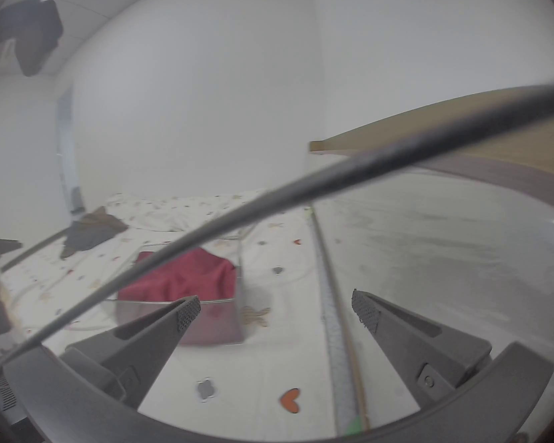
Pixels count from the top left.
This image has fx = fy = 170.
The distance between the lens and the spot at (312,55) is 94 centimetres.
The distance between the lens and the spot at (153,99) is 109 centimetres.
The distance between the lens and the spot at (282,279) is 49 centimetres.
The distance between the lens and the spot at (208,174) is 132 centimetres.
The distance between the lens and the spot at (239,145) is 124 centimetres.
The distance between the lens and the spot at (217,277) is 36 centimetres.
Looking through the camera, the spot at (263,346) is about 30 centimetres away.
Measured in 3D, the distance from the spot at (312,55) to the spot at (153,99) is 137 centimetres.
